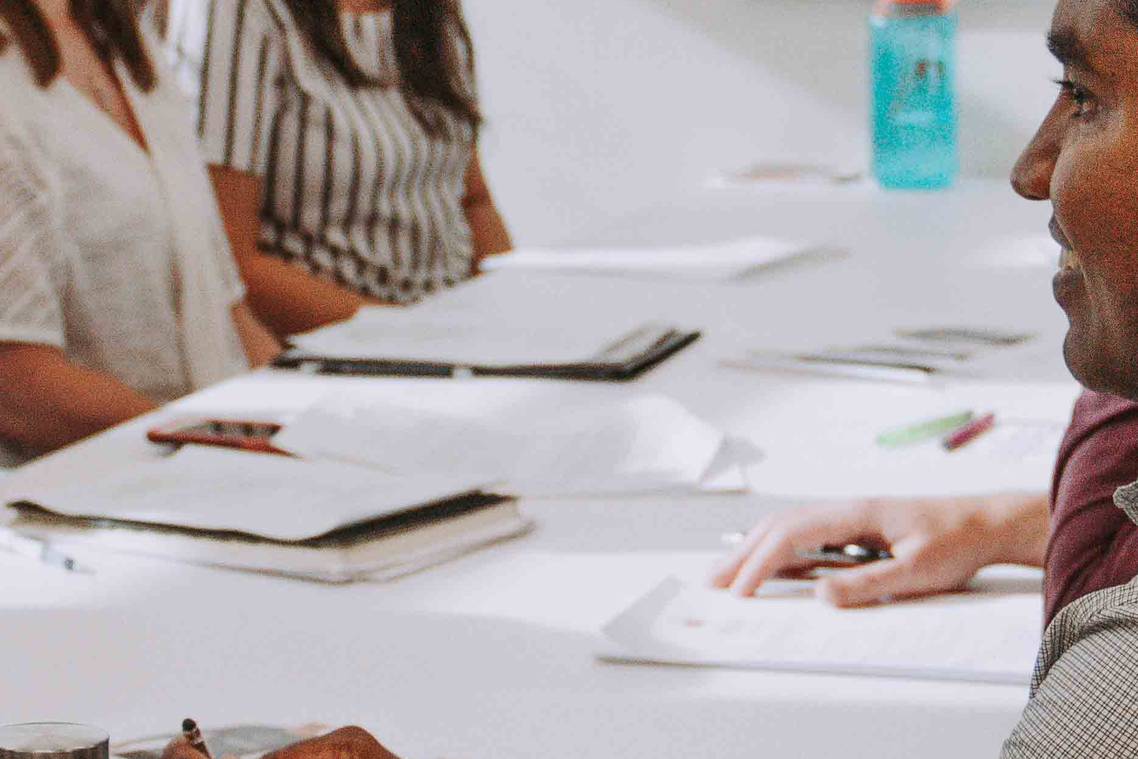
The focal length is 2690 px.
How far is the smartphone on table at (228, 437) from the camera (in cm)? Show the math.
Edge pixels: (147, 432), (275, 438)
Real size: about 10.9 cm
Apparent size = sqrt((275 - 147)^2 + (438 - 432)^2) = 128 px
Depth = focal length * real size / apparent size = 2690 * 10.9 / 128 = 229.1 cm
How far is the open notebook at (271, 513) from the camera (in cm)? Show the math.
Edge pixels: (14, 506), (531, 525)
Real size: about 38.6 cm
Apparent size = sqrt((531 - 14)^2 + (525 - 506)^2) = 517 px
Depth = focal length * real size / apparent size = 2690 * 38.6 / 517 = 200.8 cm
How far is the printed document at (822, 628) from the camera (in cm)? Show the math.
Edge pixels: (607, 623), (1039, 637)
Real size: about 28.1 cm
Apparent size = sqrt((1039 - 607)^2 + (637 - 623)^2) = 432 px
Depth = focal length * real size / apparent size = 2690 * 28.1 / 432 = 175.0 cm
